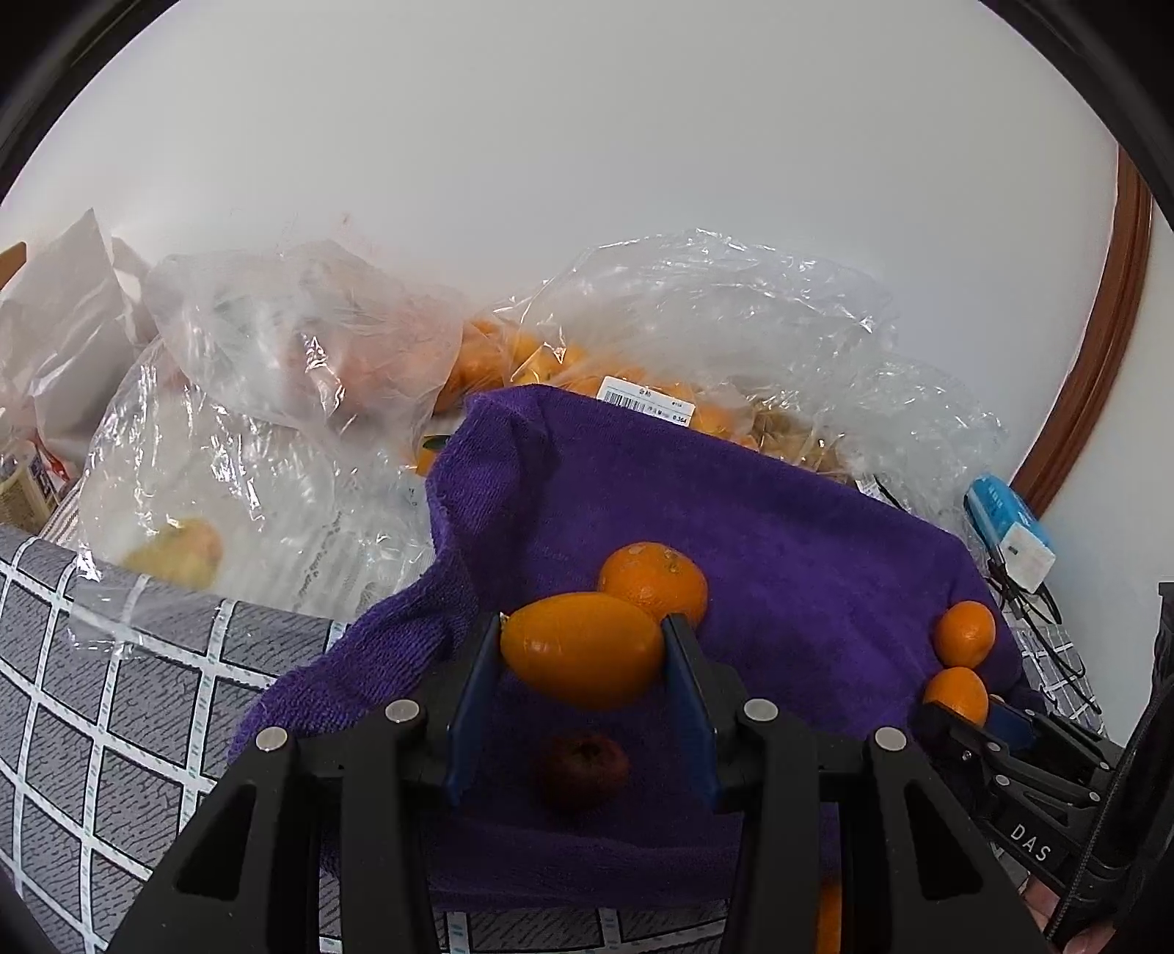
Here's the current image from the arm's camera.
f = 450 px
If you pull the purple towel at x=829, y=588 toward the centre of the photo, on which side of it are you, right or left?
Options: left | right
left
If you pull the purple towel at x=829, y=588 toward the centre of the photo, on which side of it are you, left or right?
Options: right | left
left
